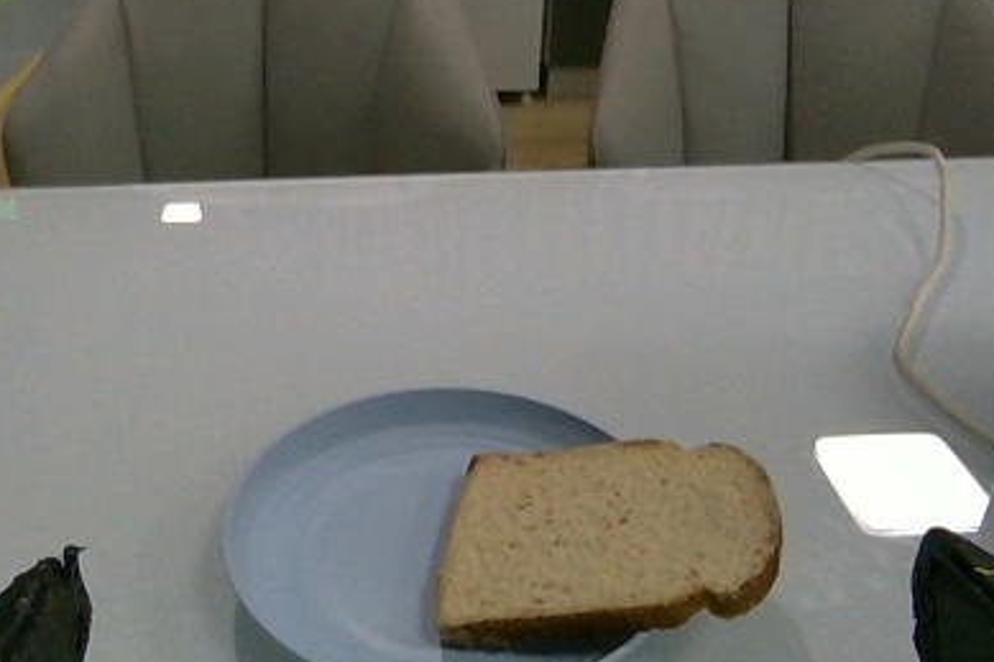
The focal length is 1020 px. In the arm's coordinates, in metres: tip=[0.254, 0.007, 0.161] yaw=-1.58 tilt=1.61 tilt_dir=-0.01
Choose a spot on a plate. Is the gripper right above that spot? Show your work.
Plate: pixel (341, 527)
Spot straight below the gripper: below the picture
Gap right in the picture ~ -0.018 m
Gap up in the picture ~ 0.303 m
Picture right, in the arm's axes = (cos(yaw), sin(yaw)) = (cos(-1.58), sin(-1.58)) = (-0.009, -1.000)
Picture up, in the arm's axes = (-sin(yaw), cos(yaw)) = (1.000, -0.009)
Move = gap right * picture right + gap up * picture up = -0.018 * (-0.009, -1.000) + 0.303 * (1.000, -0.009) = (0.303, 0.015) m
Goal = tip + move = (0.254, 0.007) + (0.303, 0.015) = (0.557, 0.022) m
Length of the move = sqrt(0.303**2 + 0.015**2) = 0.303 m
Lined up (within 0.02 m)? 0.303 >= 0.02, so no
